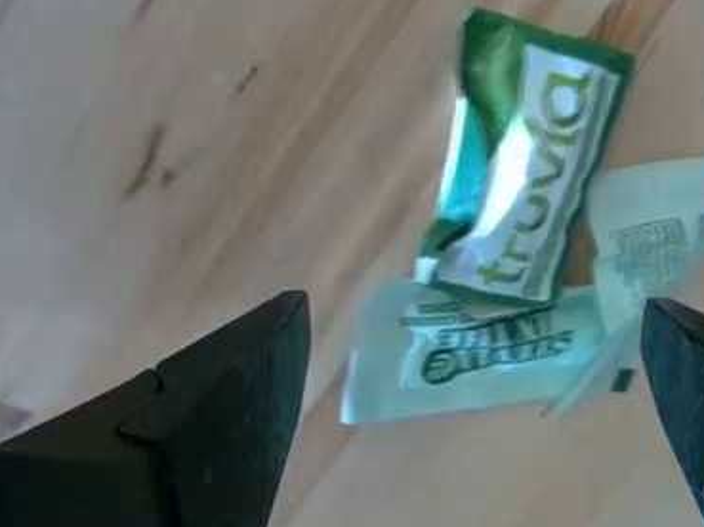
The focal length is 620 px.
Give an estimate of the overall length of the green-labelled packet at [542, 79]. 5.1 cm.
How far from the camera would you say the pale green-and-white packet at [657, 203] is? 13.2 cm.
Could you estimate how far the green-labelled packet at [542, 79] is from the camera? 11.2 cm.
